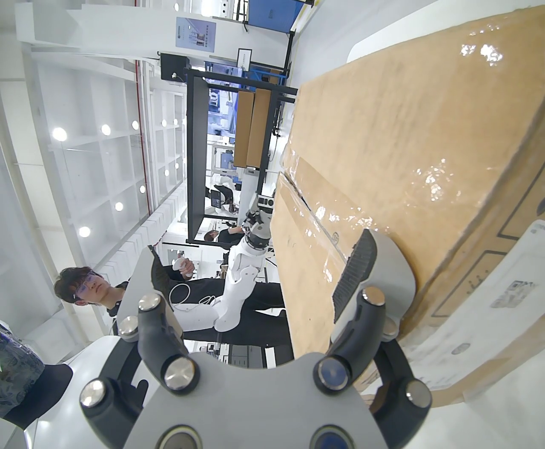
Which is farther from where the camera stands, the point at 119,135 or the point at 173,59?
the point at 119,135

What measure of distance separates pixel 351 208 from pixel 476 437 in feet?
0.801

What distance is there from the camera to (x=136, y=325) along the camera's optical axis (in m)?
0.073

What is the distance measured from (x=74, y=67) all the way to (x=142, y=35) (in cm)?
120.9

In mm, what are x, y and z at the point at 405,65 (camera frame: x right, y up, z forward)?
(78, 93, 107)

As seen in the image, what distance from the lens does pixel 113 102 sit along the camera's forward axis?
395.1 centimetres

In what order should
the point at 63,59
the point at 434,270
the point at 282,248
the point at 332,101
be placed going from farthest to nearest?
the point at 63,59
the point at 282,248
the point at 332,101
the point at 434,270

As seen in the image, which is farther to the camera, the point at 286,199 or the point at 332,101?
the point at 286,199

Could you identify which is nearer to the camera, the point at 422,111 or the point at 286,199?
the point at 422,111

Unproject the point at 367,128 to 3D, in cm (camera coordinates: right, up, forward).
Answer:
(6.5, 6.5, 13.0)

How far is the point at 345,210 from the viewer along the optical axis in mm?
143

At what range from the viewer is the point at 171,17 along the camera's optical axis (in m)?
2.863

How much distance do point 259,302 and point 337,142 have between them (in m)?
0.966

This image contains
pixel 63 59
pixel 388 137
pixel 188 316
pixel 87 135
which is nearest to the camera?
pixel 388 137

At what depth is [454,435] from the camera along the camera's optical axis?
0.184 m

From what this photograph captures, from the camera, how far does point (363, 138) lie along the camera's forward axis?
0.441 feet

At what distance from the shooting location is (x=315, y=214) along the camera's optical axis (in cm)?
18.7

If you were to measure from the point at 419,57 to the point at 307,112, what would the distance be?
141mm

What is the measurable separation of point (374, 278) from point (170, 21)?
4.572 meters

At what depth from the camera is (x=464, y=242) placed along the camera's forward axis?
0.256 ft

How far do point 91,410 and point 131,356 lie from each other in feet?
0.058

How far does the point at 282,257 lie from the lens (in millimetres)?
310

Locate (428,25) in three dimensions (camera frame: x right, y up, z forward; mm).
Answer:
(218, 279, 241)
